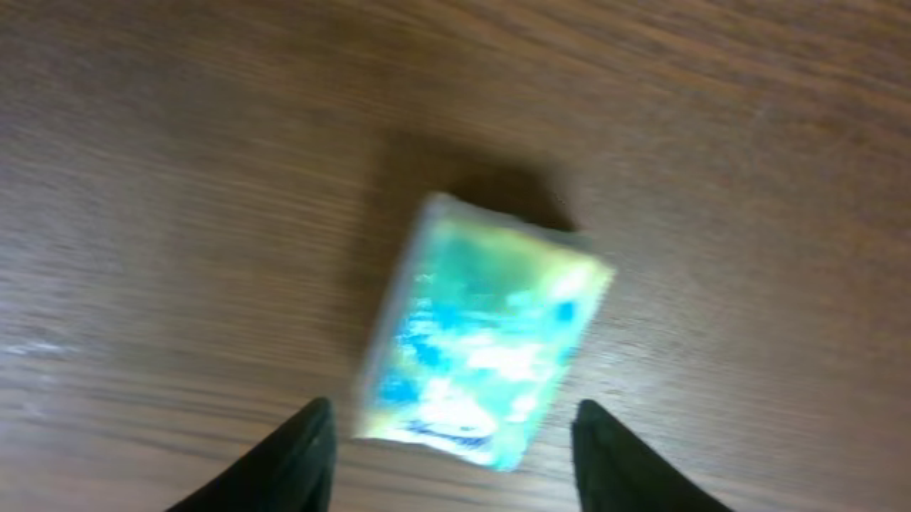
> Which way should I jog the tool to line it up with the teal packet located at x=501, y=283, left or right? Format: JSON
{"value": "right"}
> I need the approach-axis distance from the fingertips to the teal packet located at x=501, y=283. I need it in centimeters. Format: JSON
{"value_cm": 3}
